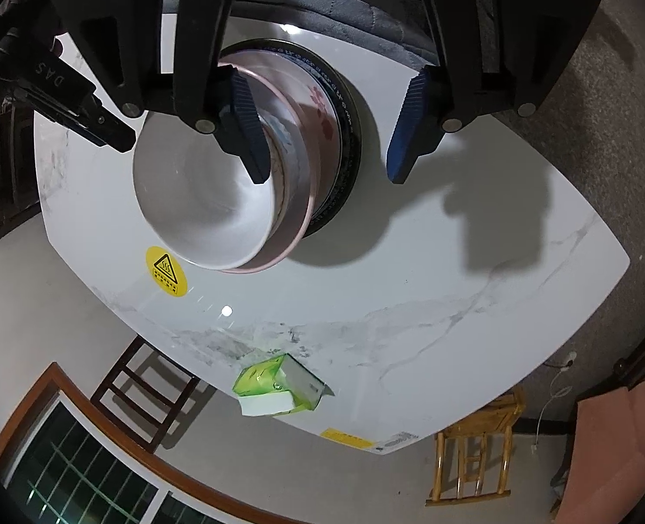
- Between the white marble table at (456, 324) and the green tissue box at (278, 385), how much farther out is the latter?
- Roughly 80 mm
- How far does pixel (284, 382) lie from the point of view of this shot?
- Roughly 375 mm
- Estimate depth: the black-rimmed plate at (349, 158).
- Roughly 197 mm
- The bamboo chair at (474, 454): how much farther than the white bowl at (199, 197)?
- Roughly 768 mm
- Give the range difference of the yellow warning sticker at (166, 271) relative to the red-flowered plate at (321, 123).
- Roughly 202 mm
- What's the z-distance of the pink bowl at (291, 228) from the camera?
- Roughly 172 mm
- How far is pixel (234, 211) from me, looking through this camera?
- Roughly 197 mm
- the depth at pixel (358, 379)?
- Roughly 399 mm
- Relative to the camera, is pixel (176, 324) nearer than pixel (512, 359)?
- No
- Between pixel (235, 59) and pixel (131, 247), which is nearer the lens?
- Pixel (235, 59)
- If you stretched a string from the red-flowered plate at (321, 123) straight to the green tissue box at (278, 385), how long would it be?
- Roughly 356 mm
